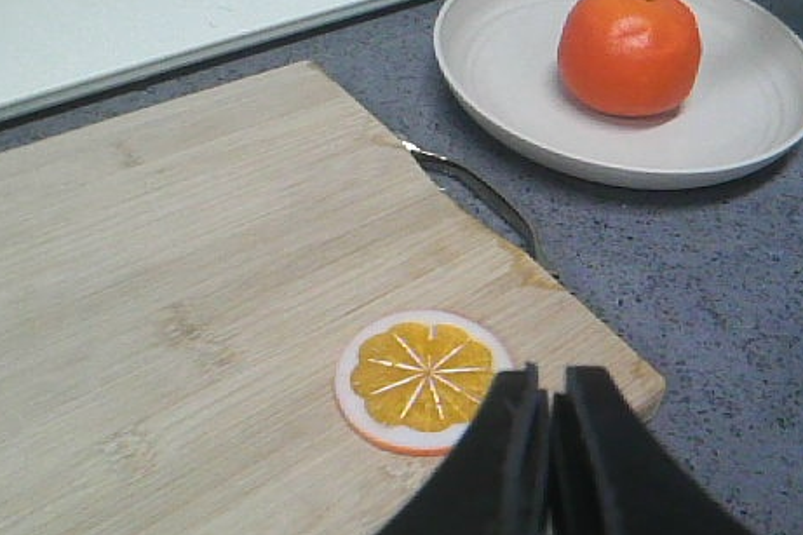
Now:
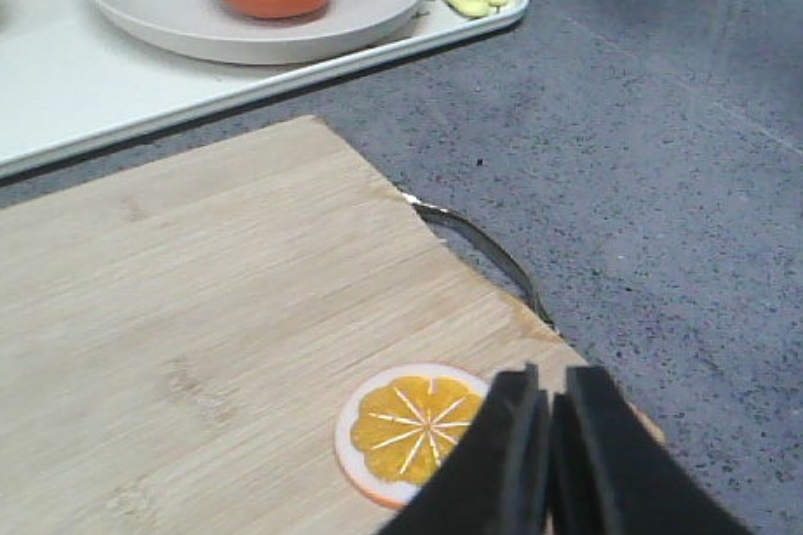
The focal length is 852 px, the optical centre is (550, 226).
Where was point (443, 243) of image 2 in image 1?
[442, 191]
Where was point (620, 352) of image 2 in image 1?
[622, 301]
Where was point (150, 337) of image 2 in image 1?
[147, 283]
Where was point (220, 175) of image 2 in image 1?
[215, 121]
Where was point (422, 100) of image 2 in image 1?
[420, 47]
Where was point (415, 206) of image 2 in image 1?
[414, 153]
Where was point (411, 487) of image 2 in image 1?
[412, 431]
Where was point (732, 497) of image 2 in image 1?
[734, 443]
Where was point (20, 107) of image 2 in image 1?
[11, 52]
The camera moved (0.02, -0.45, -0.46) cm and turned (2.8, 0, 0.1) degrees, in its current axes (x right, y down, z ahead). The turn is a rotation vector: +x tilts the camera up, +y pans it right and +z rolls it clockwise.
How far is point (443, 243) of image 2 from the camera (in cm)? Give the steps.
Same point in image 1: (442, 191)
Lens distortion: small
With the camera's turn undone = (442, 191) rotated by (-2.8, 0, -0.1) degrees = (442, 233)
Disparity in y = 233 - 243 = -10 px
Pixels from centre = 233 - 226 = 7 px
Depth = (focal length * move down - pixels from centre * move ahead) / disparity = (852 * (-0.45) - 7 * (-0.46)) / (-10) = (-383.4 - (-3.22)) / (-10) = -380.18 / (-10) = 38.0 cm
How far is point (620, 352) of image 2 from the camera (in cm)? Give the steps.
Same point in image 1: (622, 301)
Lens distortion: small
With the camera's turn undone = (622, 301) rotated by (-2.8, 0, -0.1) degrees = (623, 343)
Disparity in y = 343 - 352 = -9 px, too small to triangulate
Depth ~ 34.6 cm
